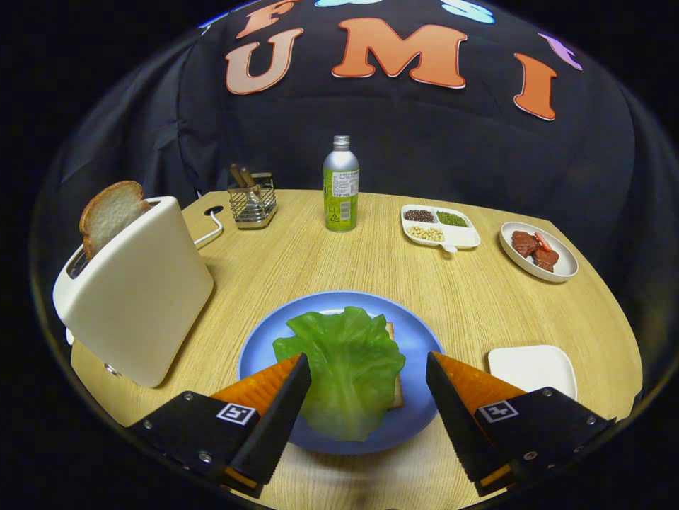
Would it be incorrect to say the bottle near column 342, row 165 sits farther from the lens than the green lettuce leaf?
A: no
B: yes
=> A: no
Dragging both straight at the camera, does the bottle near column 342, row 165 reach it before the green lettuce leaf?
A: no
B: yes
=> A: no
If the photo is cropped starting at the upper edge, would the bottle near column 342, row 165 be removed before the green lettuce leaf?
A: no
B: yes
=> B: yes
